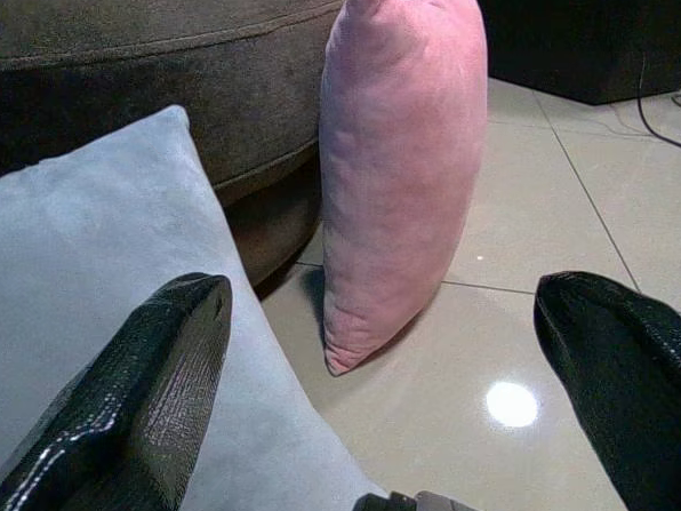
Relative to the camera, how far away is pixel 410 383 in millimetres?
544

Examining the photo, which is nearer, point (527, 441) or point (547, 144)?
point (527, 441)

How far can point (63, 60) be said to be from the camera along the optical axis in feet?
0.91

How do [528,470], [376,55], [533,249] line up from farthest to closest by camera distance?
[533,249]
[528,470]
[376,55]

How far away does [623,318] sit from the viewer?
73 mm

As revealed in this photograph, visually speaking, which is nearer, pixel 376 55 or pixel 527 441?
pixel 376 55

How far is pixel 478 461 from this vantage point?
0.48 m

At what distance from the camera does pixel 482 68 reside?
47.2cm

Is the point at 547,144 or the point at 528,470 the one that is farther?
the point at 547,144

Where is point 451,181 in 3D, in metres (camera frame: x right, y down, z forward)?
(0.107, -0.071, 0.445)

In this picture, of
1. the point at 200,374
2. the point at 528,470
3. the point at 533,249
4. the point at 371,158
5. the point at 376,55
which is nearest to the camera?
the point at 200,374

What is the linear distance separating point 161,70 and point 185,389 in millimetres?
299

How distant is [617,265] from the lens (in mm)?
723

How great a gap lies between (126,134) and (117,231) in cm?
7.3

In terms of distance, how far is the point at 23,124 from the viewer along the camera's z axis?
285mm

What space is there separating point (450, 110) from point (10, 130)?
0.32 m

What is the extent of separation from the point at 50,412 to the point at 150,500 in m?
0.02

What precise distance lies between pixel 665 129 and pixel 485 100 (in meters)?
0.88

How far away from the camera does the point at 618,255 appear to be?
0.74 metres

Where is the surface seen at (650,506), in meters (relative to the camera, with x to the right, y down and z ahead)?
(0.048, 0.039, 0.072)

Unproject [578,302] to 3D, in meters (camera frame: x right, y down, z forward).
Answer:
(0.044, 0.009, 0.085)

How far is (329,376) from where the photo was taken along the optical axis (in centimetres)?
54.4

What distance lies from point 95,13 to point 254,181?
0.19m
